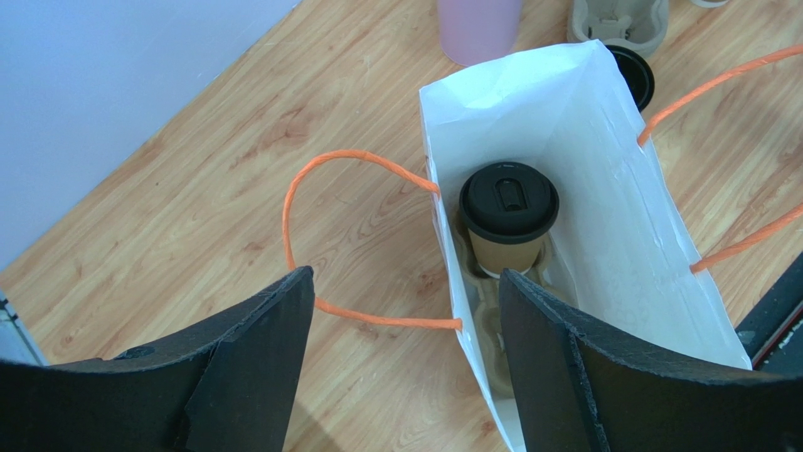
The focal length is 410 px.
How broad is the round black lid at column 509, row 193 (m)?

Something like 0.087 m.

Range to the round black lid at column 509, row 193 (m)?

It's roughly 0.365 m from the lens.

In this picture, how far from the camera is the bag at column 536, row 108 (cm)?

Looks like 29.5 cm.

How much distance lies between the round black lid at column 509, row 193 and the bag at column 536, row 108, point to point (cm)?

They're about 8.9 cm apart.

